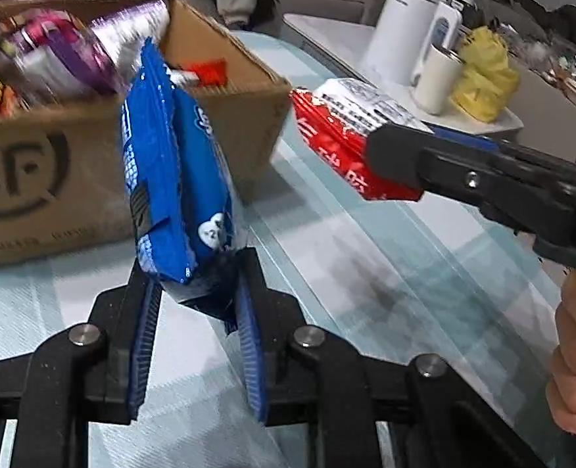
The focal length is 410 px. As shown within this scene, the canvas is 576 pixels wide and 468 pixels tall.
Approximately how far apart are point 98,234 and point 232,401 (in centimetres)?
14.5

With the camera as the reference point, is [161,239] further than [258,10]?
No

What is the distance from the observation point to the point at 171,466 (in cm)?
19.9

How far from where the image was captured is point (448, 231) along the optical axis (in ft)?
1.415

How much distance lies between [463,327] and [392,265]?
0.297 feet

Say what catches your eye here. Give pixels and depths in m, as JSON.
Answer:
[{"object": "white kettle", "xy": [406, 44], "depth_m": 1.014}, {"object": "yellow bag", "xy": [485, 73], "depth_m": 1.059}, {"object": "cardboard box", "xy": [51, 162], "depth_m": 0.190}, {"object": "blue snack packet", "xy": [173, 175], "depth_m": 0.099}]

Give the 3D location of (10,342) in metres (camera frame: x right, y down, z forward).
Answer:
(-0.165, 0.077, 0.204)

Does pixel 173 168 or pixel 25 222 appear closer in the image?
pixel 173 168

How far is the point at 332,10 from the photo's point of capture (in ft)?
6.148

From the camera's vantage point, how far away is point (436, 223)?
43.3 cm

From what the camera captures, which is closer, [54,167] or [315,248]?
[54,167]

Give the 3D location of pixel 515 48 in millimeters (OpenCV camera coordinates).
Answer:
(1000, -686, 1373)

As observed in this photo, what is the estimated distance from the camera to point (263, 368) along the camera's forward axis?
7.8 centimetres

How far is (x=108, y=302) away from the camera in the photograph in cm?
9.0

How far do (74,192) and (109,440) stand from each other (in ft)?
0.496

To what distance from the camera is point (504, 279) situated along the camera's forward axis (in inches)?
15.98

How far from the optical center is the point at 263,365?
0.259 feet

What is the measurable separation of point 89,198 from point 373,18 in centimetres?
228.0
